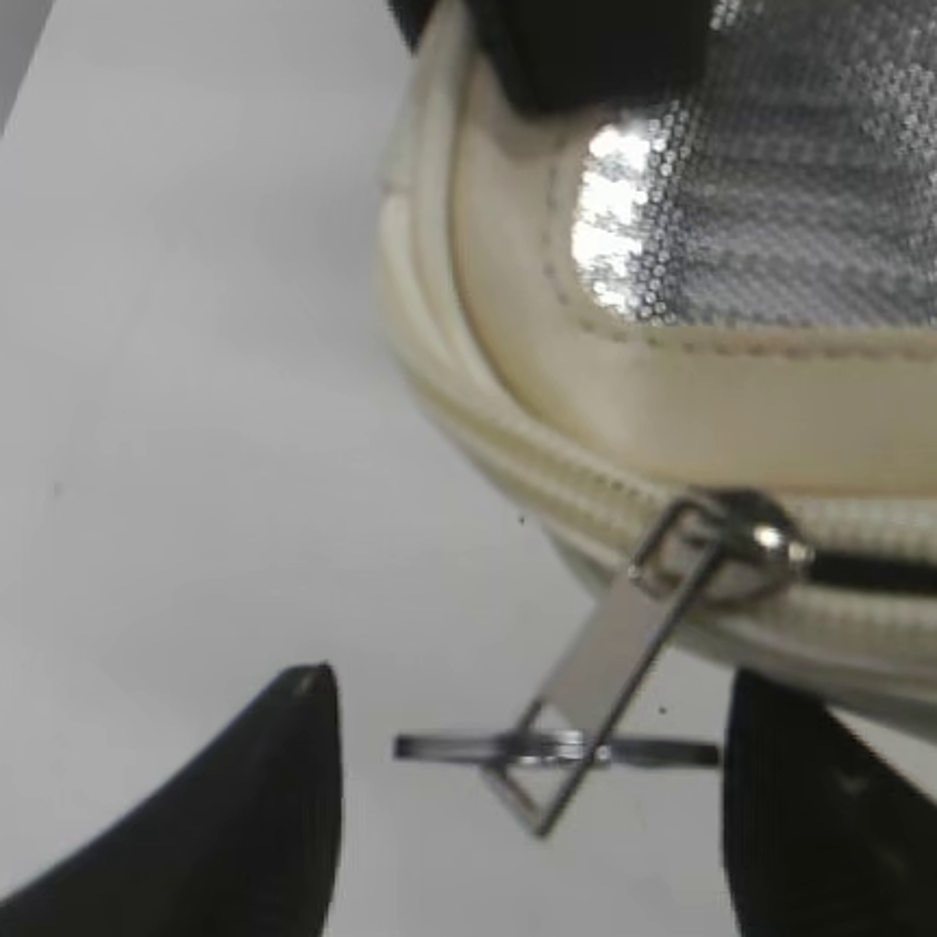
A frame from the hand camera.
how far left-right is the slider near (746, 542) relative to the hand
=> 1.6 cm to the right.
